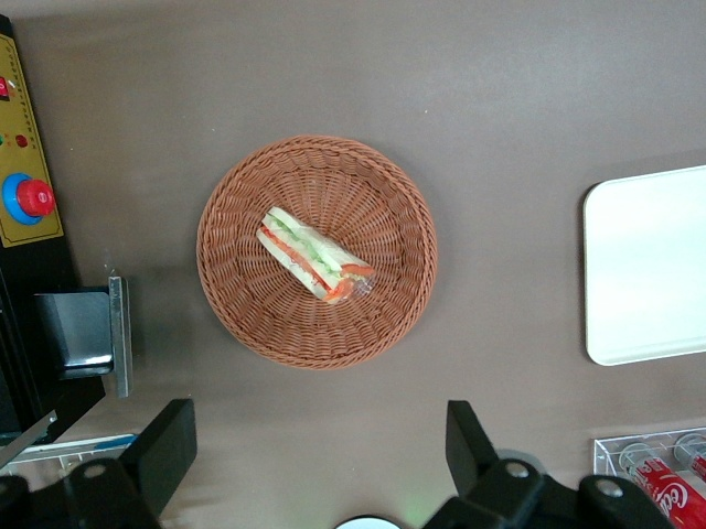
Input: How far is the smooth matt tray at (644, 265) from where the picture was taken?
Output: The smooth matt tray at (644, 265) sits about 22.8 in away.
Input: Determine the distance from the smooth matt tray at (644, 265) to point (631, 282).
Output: Straight line: 1.1 in.
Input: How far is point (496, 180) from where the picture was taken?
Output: I'd say 21.8 in.
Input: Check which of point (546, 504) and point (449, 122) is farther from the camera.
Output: Point (449, 122), it's more distant.
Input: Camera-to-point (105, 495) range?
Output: 3.7 in.
